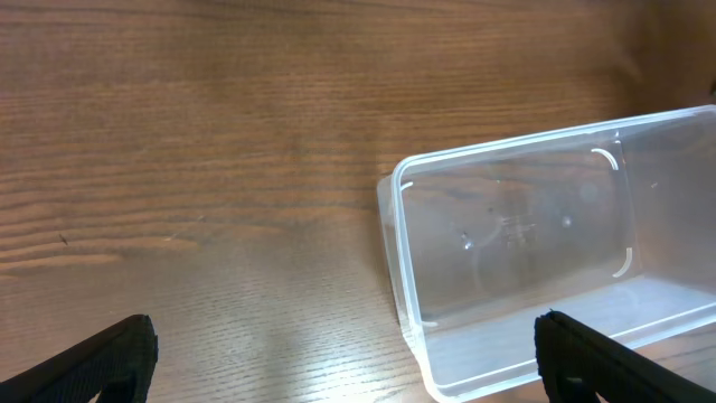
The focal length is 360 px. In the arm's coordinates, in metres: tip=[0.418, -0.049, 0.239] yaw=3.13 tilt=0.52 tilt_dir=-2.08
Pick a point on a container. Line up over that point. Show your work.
Container: pixel (526, 258)
Where the gripper would land: (288, 238)
Offset right in the picture ~ 0.259 m
Offset up in the picture ~ -0.027 m
Picture right, in the arm's axes = (cos(yaw), sin(yaw)) = (cos(3.13), sin(3.13)) = (-1.000, 0.012)
Picture up, in the arm's axes = (-sin(yaw), cos(yaw)) = (-0.012, -1.000)
Move = offset right * picture right + offset up * picture up = 0.259 * (-1.000, 0.012) + (-0.027) * (-0.012, -1.000) = (-0.259, 0.030) m
New position = tip + move = (0.418, -0.049) + (-0.259, 0.030) = (0.159, -0.019) m
Length of the move = sqrt((-0.259)**2 + 0.030**2) = 0.261 m
Lined up before the move (within 0.02 m)? 0.261 >= 0.02, so no
